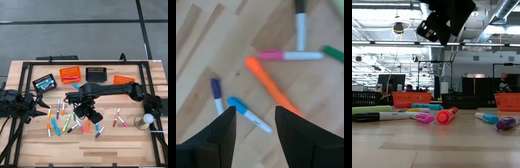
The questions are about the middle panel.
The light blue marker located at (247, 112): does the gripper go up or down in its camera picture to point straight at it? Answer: down
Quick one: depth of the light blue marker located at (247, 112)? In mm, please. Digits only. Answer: 250
